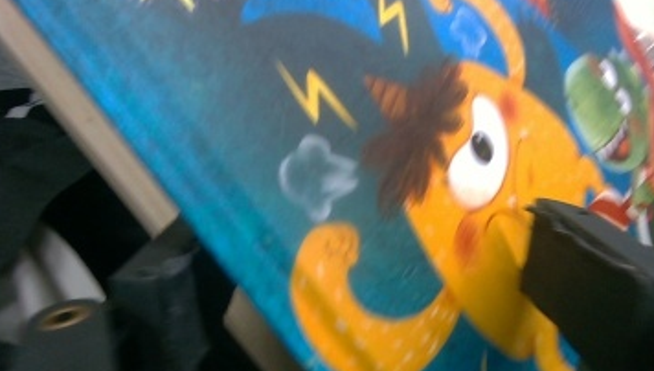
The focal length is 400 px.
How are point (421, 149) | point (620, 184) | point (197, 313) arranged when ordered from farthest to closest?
point (620, 184), point (421, 149), point (197, 313)

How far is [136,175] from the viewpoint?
144 mm

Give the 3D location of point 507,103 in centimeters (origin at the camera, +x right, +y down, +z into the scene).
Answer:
(5.3, -2.4, 11.5)

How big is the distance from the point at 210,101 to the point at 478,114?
0.233 ft

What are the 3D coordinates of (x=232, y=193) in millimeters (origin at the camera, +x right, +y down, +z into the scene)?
(-16, 1, 70)

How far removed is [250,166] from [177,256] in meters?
0.02

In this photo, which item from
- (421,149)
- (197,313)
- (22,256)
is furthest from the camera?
(22,256)

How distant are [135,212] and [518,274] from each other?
0.399 feet

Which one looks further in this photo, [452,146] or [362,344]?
[452,146]

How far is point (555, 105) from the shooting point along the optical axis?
0.13 metres

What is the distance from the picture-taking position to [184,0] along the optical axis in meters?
0.07

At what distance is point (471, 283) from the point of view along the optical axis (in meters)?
0.09

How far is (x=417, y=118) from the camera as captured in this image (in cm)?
9.5

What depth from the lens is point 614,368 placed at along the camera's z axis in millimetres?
62

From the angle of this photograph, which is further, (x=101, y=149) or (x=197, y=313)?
(x=101, y=149)

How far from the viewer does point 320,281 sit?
2.89 inches

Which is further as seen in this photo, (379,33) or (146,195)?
(146,195)

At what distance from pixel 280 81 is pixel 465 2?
0.230 ft

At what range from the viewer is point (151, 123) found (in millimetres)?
67

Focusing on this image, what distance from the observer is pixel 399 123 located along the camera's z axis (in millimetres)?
92

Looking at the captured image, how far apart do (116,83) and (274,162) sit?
0.03m

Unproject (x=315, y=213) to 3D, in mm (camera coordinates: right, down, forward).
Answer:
(-2, 5, 76)
